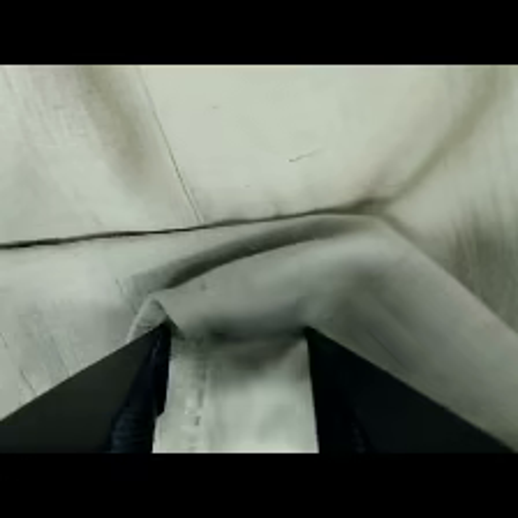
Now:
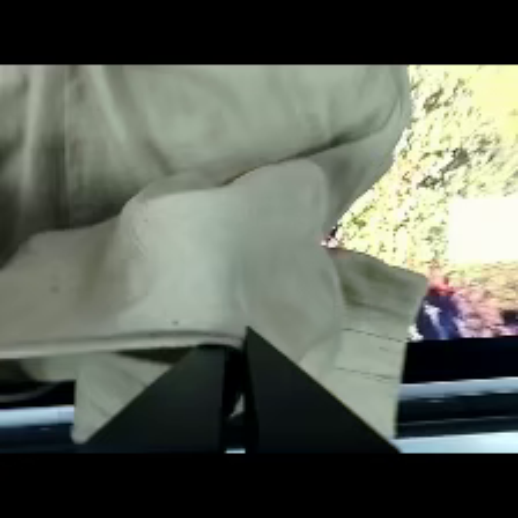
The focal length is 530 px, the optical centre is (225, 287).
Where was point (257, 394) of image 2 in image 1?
on the gripper
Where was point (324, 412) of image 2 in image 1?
on the gripper
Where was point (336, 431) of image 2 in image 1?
on the gripper
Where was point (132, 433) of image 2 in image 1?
on the gripper
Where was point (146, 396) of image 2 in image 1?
on the gripper
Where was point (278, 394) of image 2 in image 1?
on the gripper
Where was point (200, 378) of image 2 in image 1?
on the gripper
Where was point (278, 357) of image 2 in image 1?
on the gripper
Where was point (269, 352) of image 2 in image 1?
on the gripper
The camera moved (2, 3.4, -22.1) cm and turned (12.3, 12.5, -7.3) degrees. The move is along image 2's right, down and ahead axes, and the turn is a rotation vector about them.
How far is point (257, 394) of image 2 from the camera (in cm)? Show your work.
In image 1: it moves with the camera, so can't triangulate
Estimated depth ≈ 11.8 cm
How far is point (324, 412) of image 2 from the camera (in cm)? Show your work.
In image 1: it moves with the camera, so can't triangulate
Estimated depth ≈ 10.7 cm
